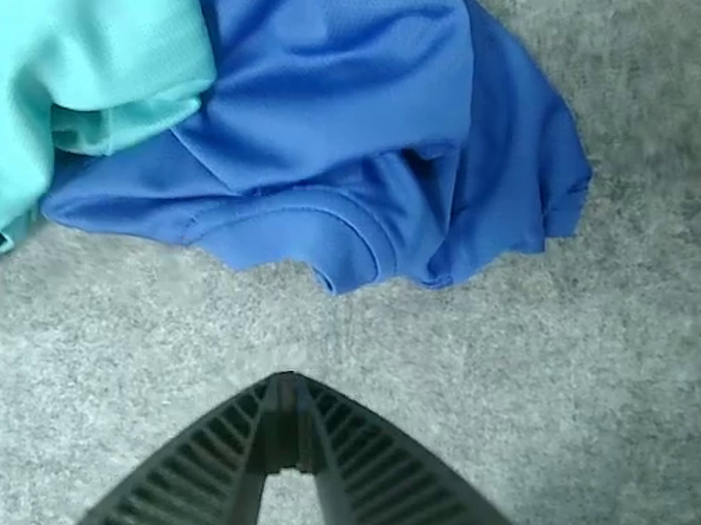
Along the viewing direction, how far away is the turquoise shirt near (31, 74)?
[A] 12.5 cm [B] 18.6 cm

[B] 18.6 cm

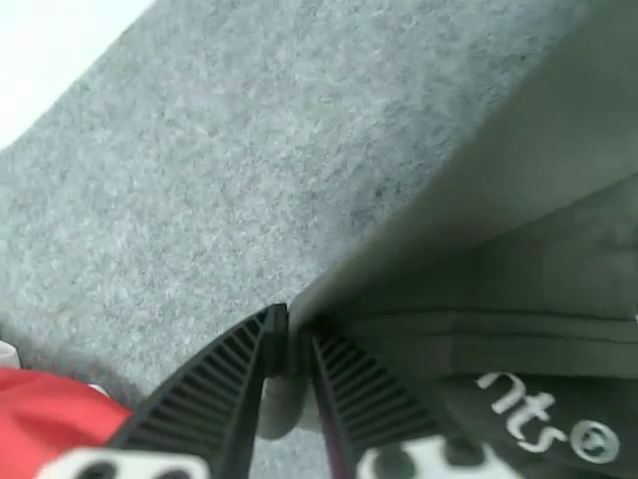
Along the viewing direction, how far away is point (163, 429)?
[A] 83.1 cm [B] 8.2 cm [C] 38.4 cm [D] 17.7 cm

[B] 8.2 cm

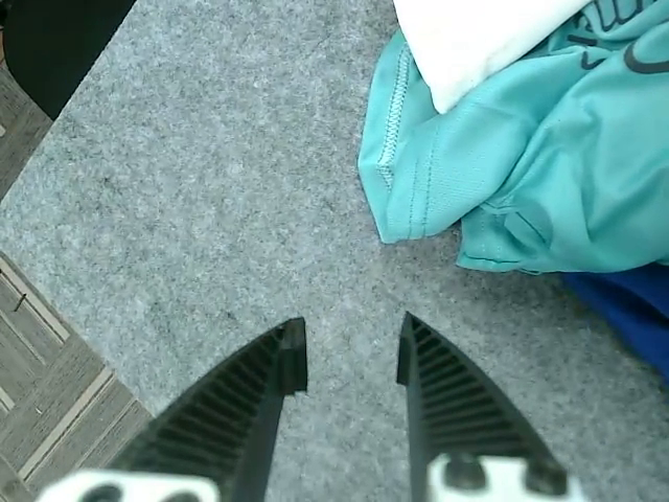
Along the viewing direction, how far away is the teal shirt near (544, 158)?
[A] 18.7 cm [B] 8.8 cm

[A] 18.7 cm

